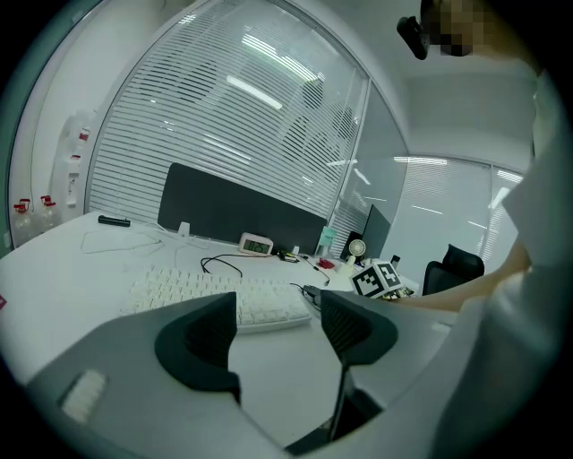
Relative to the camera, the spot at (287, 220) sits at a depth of 0.65 m.
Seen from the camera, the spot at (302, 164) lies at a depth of 0.67 m.
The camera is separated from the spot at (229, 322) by 0.08 m.
